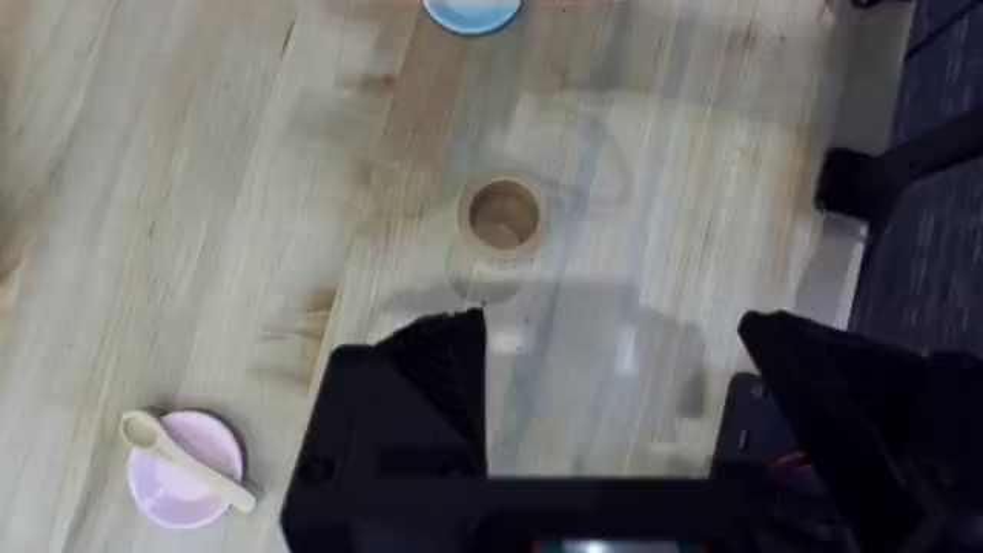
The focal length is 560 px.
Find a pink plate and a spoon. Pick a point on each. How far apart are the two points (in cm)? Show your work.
Pink plate: at (178, 504), depth ≈ 38.4 cm
Spoon: at (145, 435), depth ≈ 37.9 cm
Offset in the image plane ≈ 5.3 cm
Depth offset = 38.4 - 37.9 = 0.5 cm
Total distance = sqrt(offset in the image plane^2 + depth offset^2) = sqrt(5.3^2 + 0.5^2) = 5.3 cm
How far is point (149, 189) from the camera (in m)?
0.413
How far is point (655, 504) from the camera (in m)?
0.086
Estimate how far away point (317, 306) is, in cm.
40.2
